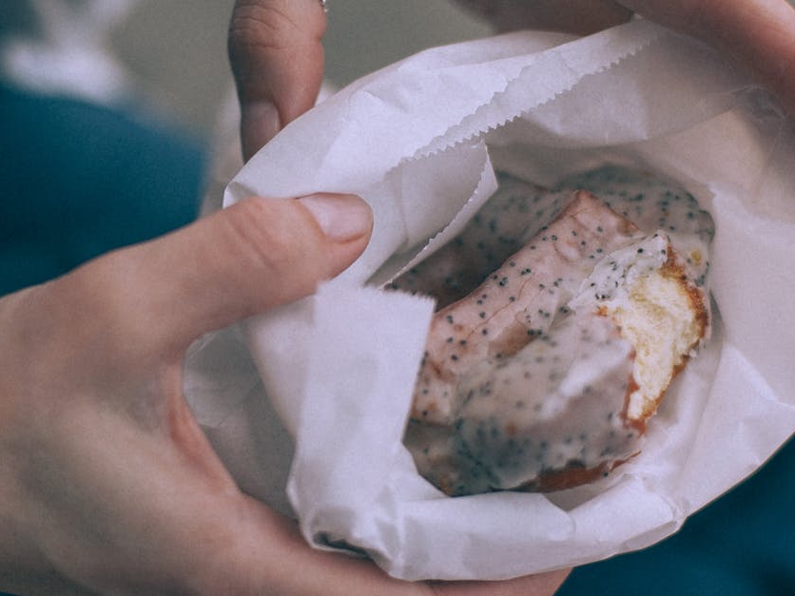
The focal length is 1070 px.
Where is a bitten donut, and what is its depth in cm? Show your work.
Position in the image: (556, 330)
Edge pixels: (440, 488), (664, 183)
Apparent size = sqrt((664 - 440)^2 + (488 - 183)^2) = 378 px
Actual size: about 8.0 cm
Distance from the camera = focal length * actual size / apparent size = 1070 * 8.0 / 378 = 22.6 cm
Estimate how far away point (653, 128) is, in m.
0.25
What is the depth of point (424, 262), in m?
0.26
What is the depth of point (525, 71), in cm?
23.2
